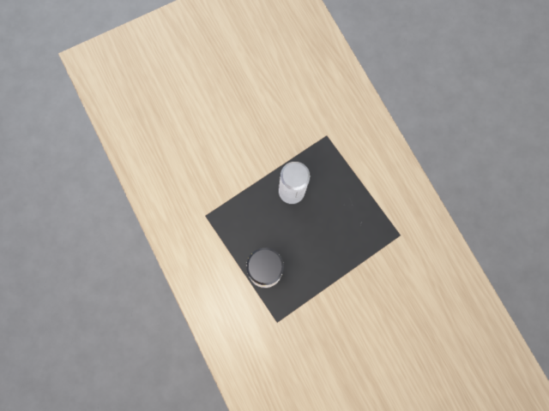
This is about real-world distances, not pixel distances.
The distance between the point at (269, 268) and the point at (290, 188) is 14.7 cm.
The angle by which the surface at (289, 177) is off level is 0 deg.
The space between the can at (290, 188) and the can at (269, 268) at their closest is 11.1 cm.
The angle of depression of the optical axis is 79 deg.
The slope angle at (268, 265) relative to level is 0 deg.
